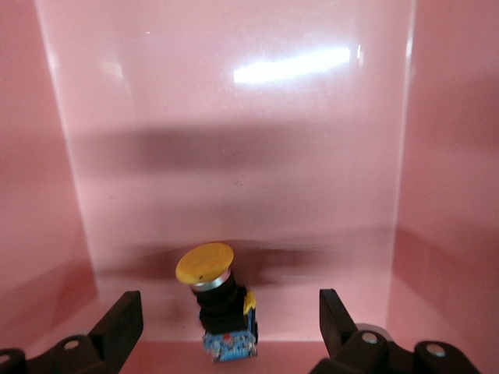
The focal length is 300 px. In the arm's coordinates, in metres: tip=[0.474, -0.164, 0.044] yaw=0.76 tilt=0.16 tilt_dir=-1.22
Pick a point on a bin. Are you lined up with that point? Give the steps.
Bin: at (317, 136)
Going straight down, the gripper lands at: (240, 252)
Error right in the image ~ 0.050 m
Error up in the image ~ 0.082 m
Image right, in the arm's axes = (cos(yaw), sin(yaw)) = (cos(0.76), sin(0.76)) = (0.725, 0.689)
Image up, in the arm's axes = (-sin(yaw), cos(yaw)) = (-0.689, 0.725)
Move = error right * image right + error up * image up = 0.050 * (0.725, 0.689) + 0.082 * (-0.689, 0.725) = (-0.020, 0.094) m
New position = tip + move = (0.474, -0.164) + (-0.020, 0.094) = (0.454, -0.070) m
Length of the move = sqrt((-0.020)**2 + 0.094**2) = 0.096 m
Lined up (within 0.02 m)? 0.096 >= 0.02, so no
